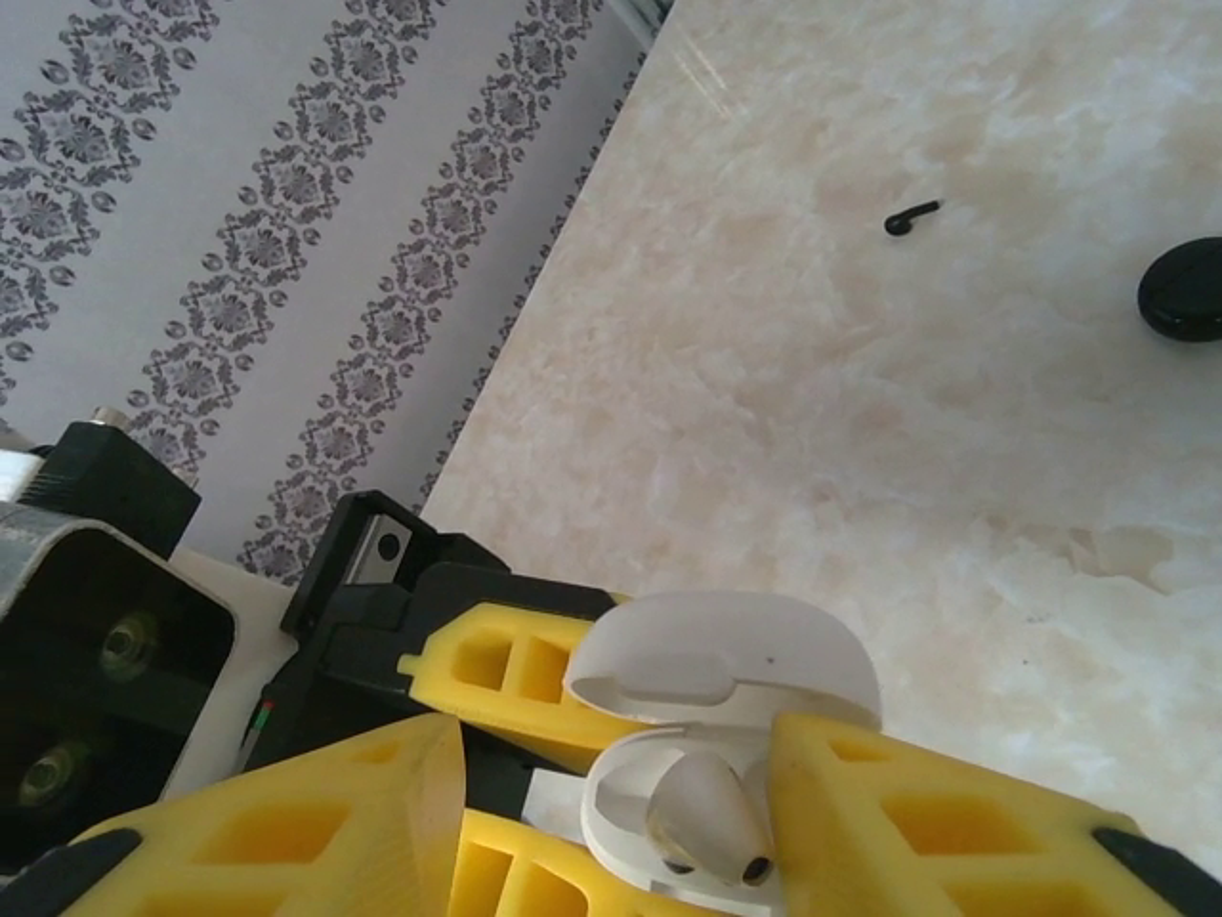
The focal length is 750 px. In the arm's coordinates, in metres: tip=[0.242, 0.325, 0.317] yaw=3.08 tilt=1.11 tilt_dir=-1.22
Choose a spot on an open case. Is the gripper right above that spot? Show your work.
Open case: pixel (726, 660)
Where the gripper would land: (650, 756)
Offset right in the image ≈ 0.014 m
Offset up in the image ≈ 0.010 m
Image right, in the arm's axes = (cos(yaw), sin(yaw)) = (cos(3.08), sin(3.08)) = (-0.998, 0.062)
Image up, in the arm's axes = (-sin(yaw), cos(yaw)) = (-0.062, -0.998)
Move = offset right · image right + offset up · image up = 0.014 · (-0.998, 0.062) + 0.010 · (-0.062, -0.998) = (-0.015, -0.009) m
Target = tip + move = (0.242, 0.325) + (-0.015, -0.009) = (0.227, 0.316) m
Distance to move = √((-0.015)² + (-0.009)²) = 0.017 m
Lined up (within 0.02 m)? 0.017 < 0.02, so yes
